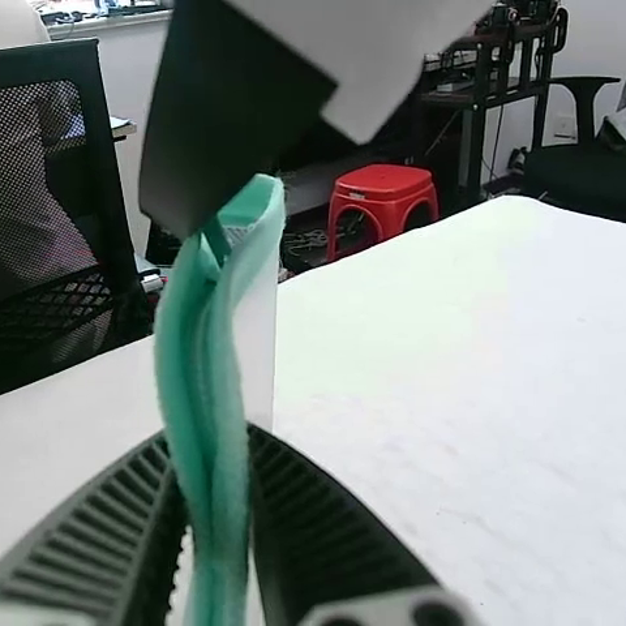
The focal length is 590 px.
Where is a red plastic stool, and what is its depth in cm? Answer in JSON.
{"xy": [385, 192], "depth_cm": 187.2}
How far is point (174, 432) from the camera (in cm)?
12.1
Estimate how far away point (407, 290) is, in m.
0.541
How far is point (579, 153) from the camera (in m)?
1.812
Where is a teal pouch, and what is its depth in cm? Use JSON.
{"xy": [196, 364], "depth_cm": 12.3}
